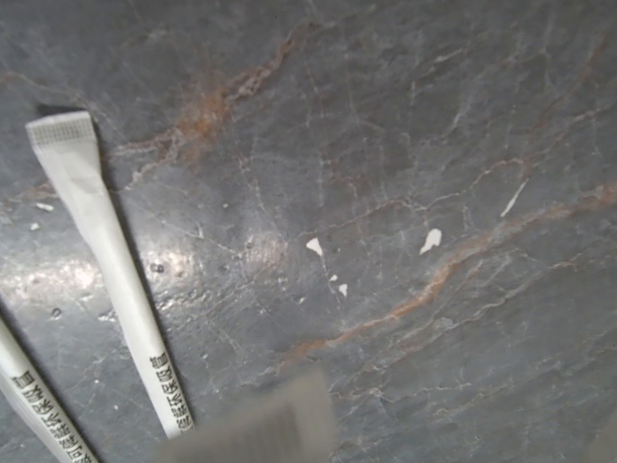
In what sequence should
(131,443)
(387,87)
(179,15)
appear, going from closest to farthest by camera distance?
(179,15), (387,87), (131,443)

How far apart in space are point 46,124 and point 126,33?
3.0 centimetres

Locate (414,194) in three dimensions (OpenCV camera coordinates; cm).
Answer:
(3.7, -1.2, 12.9)

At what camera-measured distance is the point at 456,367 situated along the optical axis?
191 millimetres

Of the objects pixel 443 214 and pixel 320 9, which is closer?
pixel 320 9

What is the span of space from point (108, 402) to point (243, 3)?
14.4 centimetres

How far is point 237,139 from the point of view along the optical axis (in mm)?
101

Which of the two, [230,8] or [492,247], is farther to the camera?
[492,247]

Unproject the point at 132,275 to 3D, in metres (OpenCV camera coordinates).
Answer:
(-0.058, 0.014, 0.110)

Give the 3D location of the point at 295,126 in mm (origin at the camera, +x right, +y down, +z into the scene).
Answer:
(-5, -29, 104)

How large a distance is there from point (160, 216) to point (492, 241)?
13.1 centimetres

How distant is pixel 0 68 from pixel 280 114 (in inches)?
2.73

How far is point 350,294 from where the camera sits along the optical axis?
0.471ft

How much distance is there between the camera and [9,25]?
7.4 centimetres

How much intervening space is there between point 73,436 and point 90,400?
0.073ft

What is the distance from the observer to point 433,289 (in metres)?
0.16

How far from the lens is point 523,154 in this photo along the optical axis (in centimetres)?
13.4

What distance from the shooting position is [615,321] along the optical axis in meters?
0.21

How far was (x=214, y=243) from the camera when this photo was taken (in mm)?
115

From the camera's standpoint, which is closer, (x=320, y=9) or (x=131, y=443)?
(x=320, y=9)

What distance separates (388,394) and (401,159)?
0.401ft

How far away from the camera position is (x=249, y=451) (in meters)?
0.08

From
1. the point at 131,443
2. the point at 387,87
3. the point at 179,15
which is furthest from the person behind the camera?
the point at 131,443
